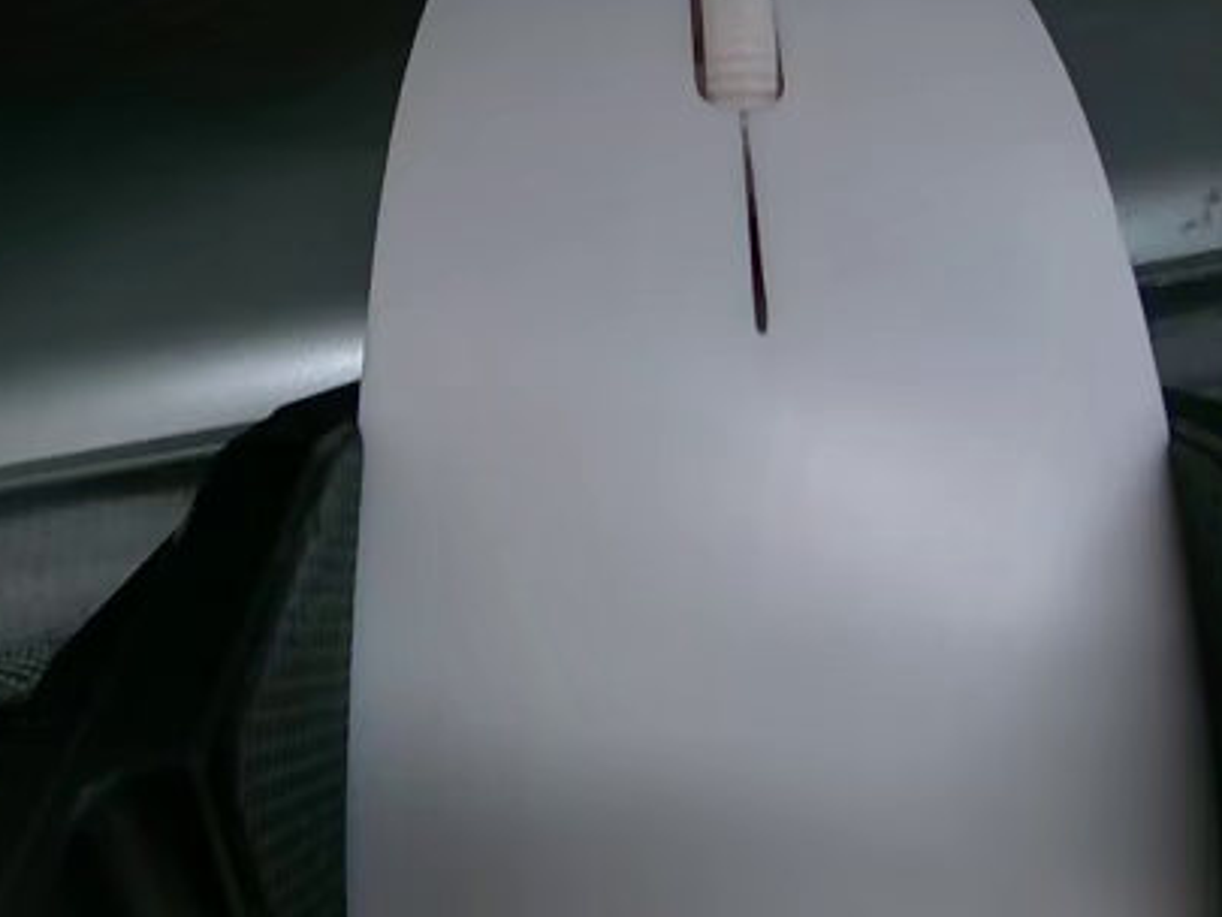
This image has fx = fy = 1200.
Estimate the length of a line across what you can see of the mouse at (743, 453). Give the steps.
Actual size: about 5.4 cm
Opposite edges: (366, 453), (1166, 453)
Size in pixels = 1166 - 366 = 800 px
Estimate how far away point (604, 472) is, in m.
0.08
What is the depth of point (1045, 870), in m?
0.07
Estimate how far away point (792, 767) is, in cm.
7.2
